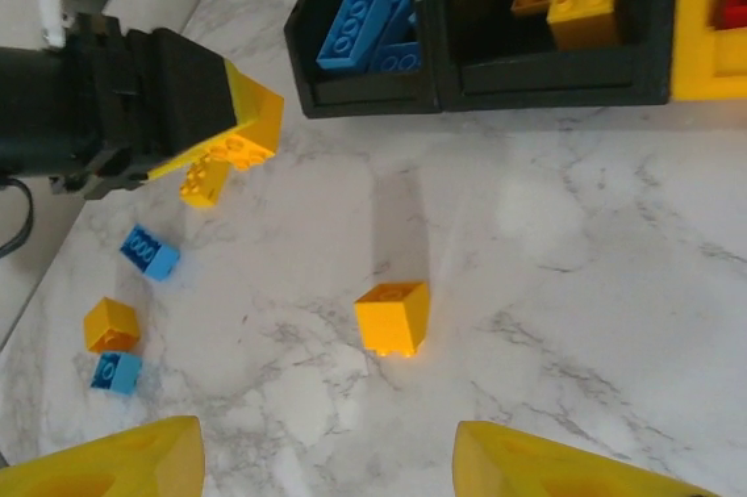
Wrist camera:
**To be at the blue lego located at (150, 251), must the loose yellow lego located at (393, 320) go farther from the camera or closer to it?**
farther

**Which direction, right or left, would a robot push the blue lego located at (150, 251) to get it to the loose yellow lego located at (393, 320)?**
right

